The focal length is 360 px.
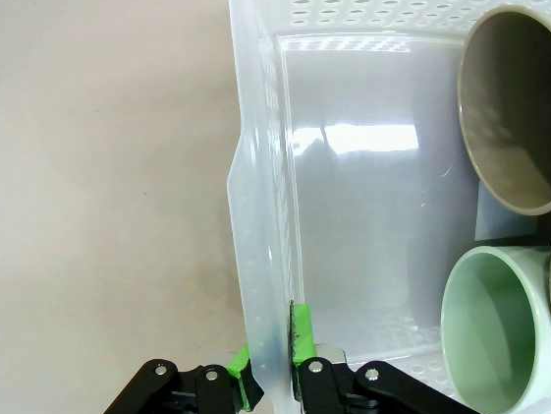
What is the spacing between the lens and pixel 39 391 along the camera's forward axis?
22.8cm

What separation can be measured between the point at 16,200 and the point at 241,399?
18.9 centimetres

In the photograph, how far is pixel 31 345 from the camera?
21.5 cm

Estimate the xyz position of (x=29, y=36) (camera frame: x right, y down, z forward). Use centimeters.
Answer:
(-14.7, -10.4, 16.1)

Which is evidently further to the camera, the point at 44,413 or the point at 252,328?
the point at 44,413

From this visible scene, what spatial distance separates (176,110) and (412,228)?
139 millimetres

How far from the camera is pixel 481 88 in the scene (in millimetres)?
150

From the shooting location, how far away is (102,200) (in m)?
0.185

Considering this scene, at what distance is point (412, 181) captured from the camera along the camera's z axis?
178 mm

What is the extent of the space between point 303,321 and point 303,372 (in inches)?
1.31

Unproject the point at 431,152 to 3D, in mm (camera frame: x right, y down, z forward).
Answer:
(82, -29, 174)

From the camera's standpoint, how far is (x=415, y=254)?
0.187 m

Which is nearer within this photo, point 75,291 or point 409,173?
point 409,173

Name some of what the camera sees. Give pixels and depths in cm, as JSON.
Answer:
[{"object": "tan cup", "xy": [523, 107], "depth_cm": 14.8}, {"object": "mint cup", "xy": [493, 333], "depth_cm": 16.6}]

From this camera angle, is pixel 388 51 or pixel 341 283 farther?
pixel 341 283

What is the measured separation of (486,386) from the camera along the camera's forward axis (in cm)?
15.2

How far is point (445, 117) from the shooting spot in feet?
0.557

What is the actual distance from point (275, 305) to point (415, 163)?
4.39 inches
